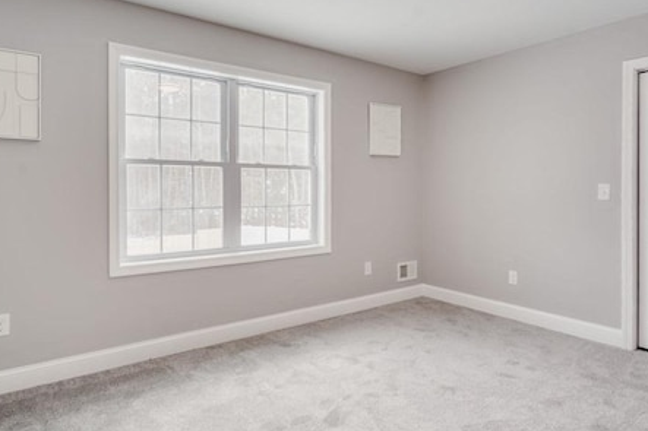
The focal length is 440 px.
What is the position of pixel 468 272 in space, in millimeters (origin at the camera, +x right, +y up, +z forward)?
(1530, -600, 4580)

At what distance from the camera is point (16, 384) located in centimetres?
271

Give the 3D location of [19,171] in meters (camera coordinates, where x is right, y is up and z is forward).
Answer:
(-1.88, 0.27, 2.72)

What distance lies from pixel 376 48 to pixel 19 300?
11.3 feet

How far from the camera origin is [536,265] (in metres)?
4.00

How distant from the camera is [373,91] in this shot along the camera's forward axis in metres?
4.57

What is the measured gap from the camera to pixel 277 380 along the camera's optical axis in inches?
112

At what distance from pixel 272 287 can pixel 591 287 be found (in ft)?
8.85

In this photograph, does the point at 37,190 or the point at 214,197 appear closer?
the point at 37,190

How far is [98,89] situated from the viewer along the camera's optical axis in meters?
2.97

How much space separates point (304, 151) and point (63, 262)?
7.37 feet

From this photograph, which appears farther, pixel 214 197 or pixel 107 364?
pixel 214 197

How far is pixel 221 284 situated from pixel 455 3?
9.10ft

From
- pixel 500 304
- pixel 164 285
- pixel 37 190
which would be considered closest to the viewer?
pixel 37 190

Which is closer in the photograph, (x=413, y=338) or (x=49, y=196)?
(x=49, y=196)

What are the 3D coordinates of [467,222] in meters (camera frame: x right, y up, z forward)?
(1.52, -0.08, 4.58)

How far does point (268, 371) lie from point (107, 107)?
83.8 inches

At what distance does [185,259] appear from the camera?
340cm

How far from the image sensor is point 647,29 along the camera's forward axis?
322 centimetres

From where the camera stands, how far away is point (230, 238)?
12.2 ft

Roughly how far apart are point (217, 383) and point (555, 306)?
116 inches

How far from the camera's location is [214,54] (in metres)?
3.48

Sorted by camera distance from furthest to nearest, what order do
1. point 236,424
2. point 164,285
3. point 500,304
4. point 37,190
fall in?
1. point 500,304
2. point 164,285
3. point 37,190
4. point 236,424
